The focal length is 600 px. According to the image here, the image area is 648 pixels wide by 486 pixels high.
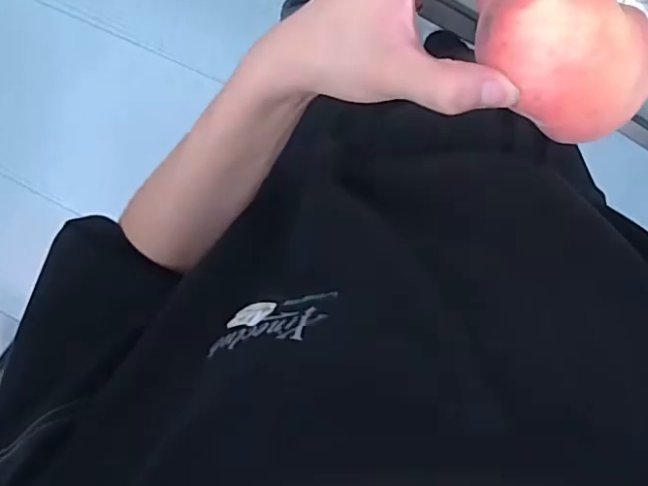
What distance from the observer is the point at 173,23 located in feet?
4.840

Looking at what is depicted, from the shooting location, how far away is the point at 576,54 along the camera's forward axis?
0.213m

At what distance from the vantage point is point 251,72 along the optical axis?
302 millimetres

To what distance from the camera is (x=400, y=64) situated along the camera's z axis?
0.819 feet

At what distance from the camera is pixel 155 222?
376 mm
